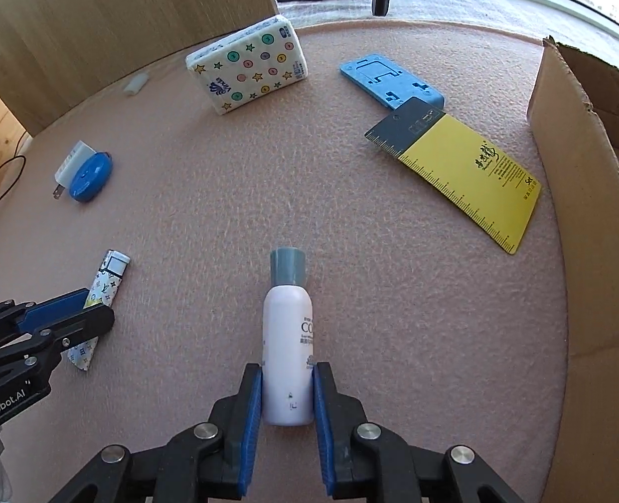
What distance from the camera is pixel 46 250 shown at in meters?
0.220

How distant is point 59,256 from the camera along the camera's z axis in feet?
0.682

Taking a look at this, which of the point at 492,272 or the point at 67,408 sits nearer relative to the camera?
the point at 492,272

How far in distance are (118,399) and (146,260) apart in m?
0.089

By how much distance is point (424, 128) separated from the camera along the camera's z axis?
0.154m

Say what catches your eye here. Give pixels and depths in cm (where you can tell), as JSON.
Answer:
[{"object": "grey cap", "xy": [287, 267], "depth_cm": 12.0}, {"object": "lighter", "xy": [113, 272], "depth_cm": 16.5}, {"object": "open cardboard box", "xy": [594, 227]}]

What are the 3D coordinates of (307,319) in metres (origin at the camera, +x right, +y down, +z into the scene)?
(-0.001, 0.025, 0.111)

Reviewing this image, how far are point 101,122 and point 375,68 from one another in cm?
31.0

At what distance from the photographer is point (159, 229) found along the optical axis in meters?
0.181

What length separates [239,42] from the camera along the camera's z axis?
0.537 ft

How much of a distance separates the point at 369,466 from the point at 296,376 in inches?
1.82

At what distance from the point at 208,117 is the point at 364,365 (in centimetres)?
20.8

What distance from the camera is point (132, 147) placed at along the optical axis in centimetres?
23.4

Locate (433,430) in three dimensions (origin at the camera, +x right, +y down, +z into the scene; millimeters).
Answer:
(53, 71, 103)

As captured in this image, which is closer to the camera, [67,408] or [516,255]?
[516,255]

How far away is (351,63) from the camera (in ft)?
0.650

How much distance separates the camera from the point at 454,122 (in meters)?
0.152

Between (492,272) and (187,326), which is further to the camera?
(187,326)
